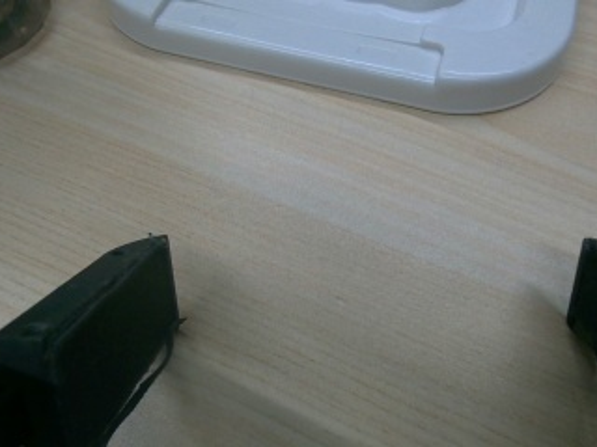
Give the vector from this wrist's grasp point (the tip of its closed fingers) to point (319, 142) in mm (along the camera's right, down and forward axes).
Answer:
(-12, -31, 10)

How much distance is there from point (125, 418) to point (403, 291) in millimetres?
68

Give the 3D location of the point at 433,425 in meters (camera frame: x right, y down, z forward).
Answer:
(0.029, 0.043, 0.084)

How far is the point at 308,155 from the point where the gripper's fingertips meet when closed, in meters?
0.032

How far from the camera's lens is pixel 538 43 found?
0.116m

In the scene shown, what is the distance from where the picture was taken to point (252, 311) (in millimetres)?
99

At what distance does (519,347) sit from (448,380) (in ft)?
0.062

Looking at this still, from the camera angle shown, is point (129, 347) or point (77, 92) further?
point (77, 92)

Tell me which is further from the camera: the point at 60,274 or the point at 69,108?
the point at 69,108

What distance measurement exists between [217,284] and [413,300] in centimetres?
4.9

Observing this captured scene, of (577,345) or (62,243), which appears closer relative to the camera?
(577,345)

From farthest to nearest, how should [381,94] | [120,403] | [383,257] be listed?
1. [381,94]
2. [383,257]
3. [120,403]

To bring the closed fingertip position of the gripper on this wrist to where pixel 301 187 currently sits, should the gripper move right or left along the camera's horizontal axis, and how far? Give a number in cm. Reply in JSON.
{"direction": "left", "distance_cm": 1.8}

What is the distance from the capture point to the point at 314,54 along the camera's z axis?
4.87 inches

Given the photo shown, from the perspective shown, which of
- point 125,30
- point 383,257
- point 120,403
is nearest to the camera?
point 120,403

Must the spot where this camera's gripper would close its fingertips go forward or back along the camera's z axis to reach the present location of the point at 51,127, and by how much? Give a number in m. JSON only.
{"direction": "forward", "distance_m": 0.021}

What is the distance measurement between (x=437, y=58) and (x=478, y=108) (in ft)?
0.064

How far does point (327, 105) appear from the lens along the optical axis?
0.418ft

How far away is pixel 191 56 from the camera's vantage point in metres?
0.141

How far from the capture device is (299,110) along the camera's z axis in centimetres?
12.7

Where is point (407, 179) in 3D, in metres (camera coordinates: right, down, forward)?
(0.031, -0.012, 0.113)

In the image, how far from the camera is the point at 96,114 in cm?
13.3

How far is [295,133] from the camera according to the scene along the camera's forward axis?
123 millimetres

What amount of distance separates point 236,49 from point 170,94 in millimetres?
26

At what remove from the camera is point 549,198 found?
0.106 m

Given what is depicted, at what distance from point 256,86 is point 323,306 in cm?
7.6

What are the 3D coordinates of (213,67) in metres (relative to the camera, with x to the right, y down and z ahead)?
(-0.028, -0.052, 0.139)
